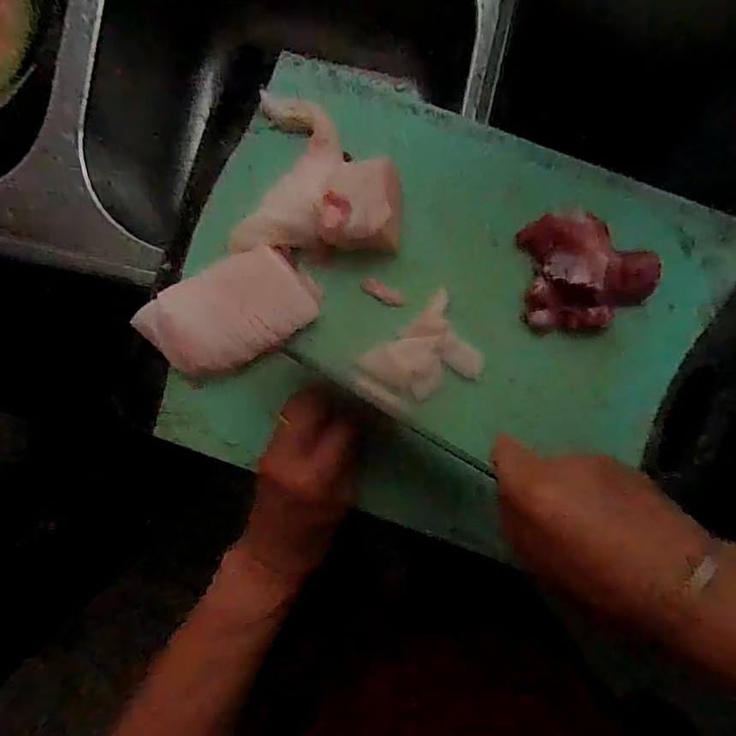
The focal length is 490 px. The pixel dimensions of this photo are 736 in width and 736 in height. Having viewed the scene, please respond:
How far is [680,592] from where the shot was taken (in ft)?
0.713

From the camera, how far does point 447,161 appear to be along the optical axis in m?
0.359

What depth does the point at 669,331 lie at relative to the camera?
1.188ft

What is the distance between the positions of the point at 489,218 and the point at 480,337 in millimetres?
88

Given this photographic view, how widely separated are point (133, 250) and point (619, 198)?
390 millimetres

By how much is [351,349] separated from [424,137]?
163 mm

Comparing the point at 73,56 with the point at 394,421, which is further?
the point at 73,56

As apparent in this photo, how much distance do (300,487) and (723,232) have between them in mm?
347

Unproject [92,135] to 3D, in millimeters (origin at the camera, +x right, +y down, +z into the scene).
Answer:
(-231, -194, 411)

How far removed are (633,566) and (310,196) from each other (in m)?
0.292

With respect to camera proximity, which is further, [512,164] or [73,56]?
[73,56]

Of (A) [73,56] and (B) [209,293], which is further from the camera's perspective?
(A) [73,56]

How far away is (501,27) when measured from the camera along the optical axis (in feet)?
1.288

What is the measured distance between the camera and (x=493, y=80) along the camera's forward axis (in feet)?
1.291

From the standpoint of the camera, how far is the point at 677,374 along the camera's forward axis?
1.203ft

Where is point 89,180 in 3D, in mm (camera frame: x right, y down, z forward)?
(-233, -157, 410)

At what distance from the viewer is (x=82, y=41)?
1.303ft

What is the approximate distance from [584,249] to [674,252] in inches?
3.08

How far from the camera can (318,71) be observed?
352mm

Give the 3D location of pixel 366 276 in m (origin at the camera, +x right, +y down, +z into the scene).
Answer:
(-0.001, -0.069, 0.366)

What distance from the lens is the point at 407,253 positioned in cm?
36.6
